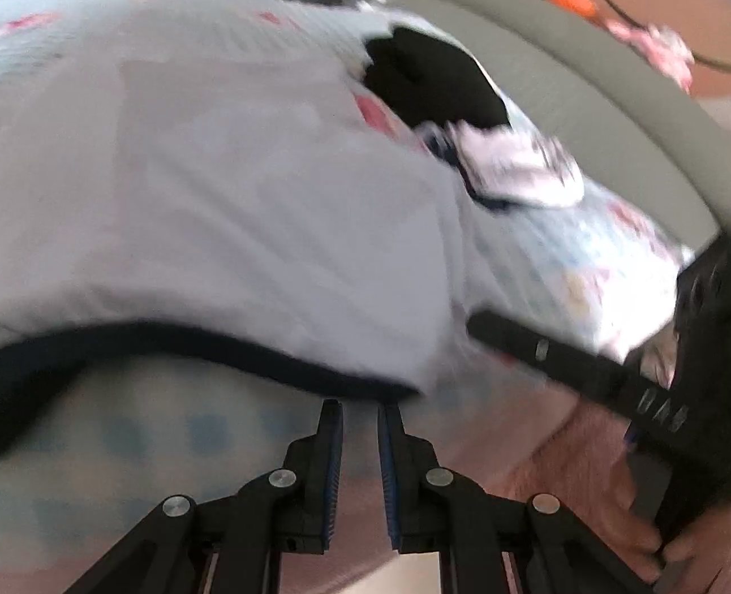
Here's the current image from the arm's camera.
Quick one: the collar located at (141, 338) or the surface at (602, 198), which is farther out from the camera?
the surface at (602, 198)

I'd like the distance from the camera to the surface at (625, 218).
504 mm

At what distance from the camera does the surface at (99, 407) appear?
83 mm

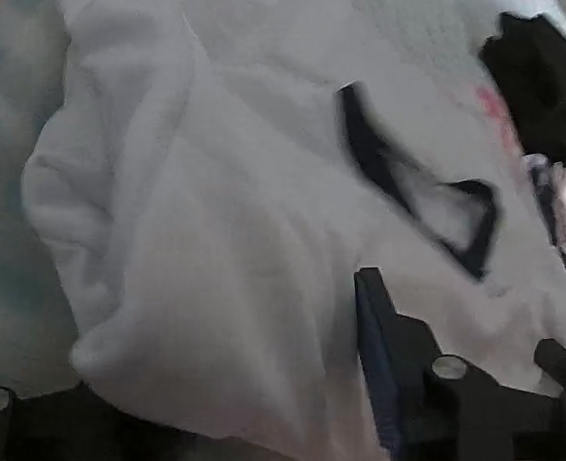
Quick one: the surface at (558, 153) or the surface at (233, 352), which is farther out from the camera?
the surface at (558, 153)

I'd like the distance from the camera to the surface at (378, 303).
111 mm

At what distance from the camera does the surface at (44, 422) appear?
71 mm

